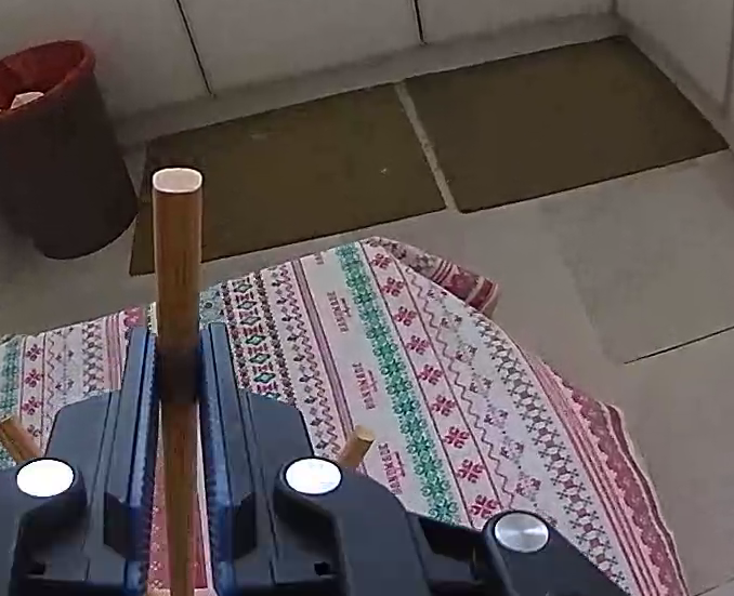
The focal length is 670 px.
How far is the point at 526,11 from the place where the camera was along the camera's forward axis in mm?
1141

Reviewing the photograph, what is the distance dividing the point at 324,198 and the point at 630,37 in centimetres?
71.6

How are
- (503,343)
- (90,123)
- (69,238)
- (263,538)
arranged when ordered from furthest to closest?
1. (69,238)
2. (90,123)
3. (503,343)
4. (263,538)

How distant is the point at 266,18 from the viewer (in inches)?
41.87

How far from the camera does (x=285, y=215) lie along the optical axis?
1.032 meters

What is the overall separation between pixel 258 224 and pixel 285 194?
0.077m

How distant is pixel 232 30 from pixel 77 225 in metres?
0.430

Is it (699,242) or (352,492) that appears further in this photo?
(699,242)

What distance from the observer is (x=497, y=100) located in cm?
115.2

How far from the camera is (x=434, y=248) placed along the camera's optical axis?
3.082ft

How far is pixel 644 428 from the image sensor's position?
705mm

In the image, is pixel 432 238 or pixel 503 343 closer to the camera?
pixel 503 343

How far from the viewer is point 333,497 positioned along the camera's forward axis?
0.253 ft

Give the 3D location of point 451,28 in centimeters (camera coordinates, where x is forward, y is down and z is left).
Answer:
(114.6, -47.6, -17.3)

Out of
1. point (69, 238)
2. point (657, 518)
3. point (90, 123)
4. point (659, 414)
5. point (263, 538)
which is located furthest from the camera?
point (69, 238)

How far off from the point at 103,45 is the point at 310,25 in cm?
36.9

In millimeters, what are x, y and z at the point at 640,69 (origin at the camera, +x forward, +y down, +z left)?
(1147, -396, -543)

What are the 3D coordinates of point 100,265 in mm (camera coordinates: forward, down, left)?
(1008, -47, 425)

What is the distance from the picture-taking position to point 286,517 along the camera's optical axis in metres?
0.076

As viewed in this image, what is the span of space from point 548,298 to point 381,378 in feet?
1.410

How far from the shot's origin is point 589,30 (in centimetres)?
119.4

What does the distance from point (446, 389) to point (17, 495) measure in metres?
0.424
